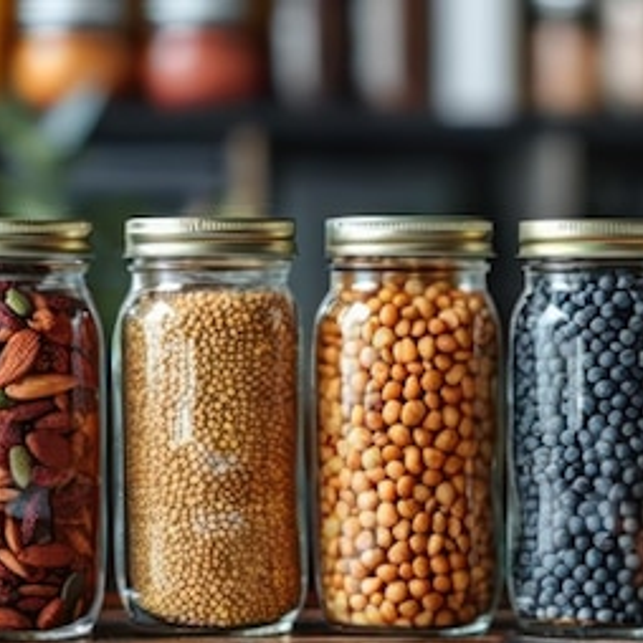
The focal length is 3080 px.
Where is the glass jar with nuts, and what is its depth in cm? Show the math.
Position in the image: (8, 431)
Edges: (3, 224), (13, 634)
Size in the image = √((13 − 3)² + (634 − 224)²) = 410 px
True size ≈ 17.1 cm
Distance from the camera = focal length × true size ÷ size in the image = 3080 × 17.1 ÷ 410 = 128.5 cm
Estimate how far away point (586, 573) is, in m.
1.287
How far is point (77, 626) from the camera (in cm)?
129.2
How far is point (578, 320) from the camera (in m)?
1.284
